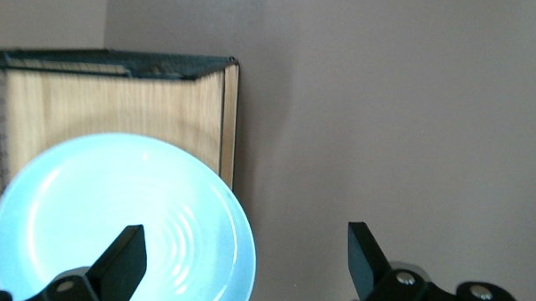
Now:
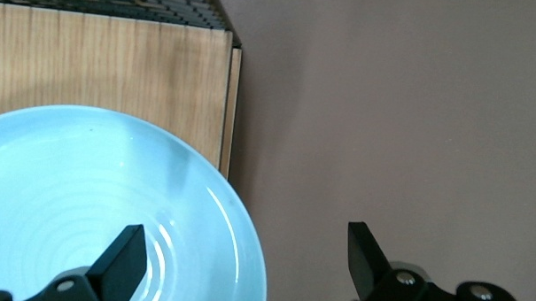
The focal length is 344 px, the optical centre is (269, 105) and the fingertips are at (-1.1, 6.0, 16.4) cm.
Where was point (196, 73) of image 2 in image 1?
[198, 104]
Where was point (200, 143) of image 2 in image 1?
[204, 153]
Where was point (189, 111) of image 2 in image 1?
[194, 131]
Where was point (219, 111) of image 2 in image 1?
[216, 130]
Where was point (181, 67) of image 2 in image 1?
[187, 101]
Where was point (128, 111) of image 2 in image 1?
[151, 132]
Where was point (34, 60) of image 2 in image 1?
[83, 100]
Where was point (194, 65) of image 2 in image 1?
[196, 99]
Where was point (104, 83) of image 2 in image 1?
[133, 113]
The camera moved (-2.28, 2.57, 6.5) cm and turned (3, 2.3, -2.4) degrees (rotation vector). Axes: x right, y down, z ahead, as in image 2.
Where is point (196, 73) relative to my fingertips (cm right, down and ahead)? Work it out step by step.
In image 1: (198, 104)
Lens distortion: small
Without the rotation = (198, 104) rotated by (-3, -2.3, 2.4) degrees = (183, 119)
Shift in y = 119 - 73 = 46 px
Pixels from centre = 119 - 105 = 14 px
Depth = (focal length * move down - pixels from centre * move ahead) / shift = (344 * 2.57 - 14 * 6.5) / 46 = (884.08 - 91) / 46 = 793.08 / 46 = 17.2 cm
Right of the camera = (x - centre x) * depth / focal length = (196 - 269) * 17.2 / 344 = -3.6 cm
Down from the camera = (y - centre y) * depth / focal length = (73 - 105) * 17.2 / 344 = -1.6 cm
Offset = (right, down, depth) - fingertips = (-3.6, -1.6, 17.2) - (-1.1, 6.0, 16.4) = (-2.5, -7.6, 0.8) cm
Would the fingertips close on that exact spot? no
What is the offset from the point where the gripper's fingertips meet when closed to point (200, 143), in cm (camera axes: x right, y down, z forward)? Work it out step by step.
In image 1: (204, 153)
Lens distortion: small
Without the rotation = (204, 153) rotated by (-3, -2.3, 2.4) degrees = (187, 169)
Shift in y = 169 - 143 = 26 px
Pixels from centre = 169 - 105 = 64 px
Depth = (focal length * move down - pixels from centre * move ahead) / shift = (344 * 2.57 - 64 * 6.5) / 26 = (884.08 - 416) / 26 = 468.08 / 26 = 18.0 cm
Right of the camera = (x - centre x) * depth / focal length = (200 - 269) * 18.0 / 344 = -3.6 cm
Down from the camera = (y - centre y) * depth / focal length = (143 - 105) * 18.0 / 344 = 2.0 cm
Offset = (right, down, depth) - fingertips = (-3.6, 2.0, 18.0) - (-1.1, 6.0, 16.4) = (-2.5, -4.0, 1.6) cm
Would the fingertips close on that exact spot? no
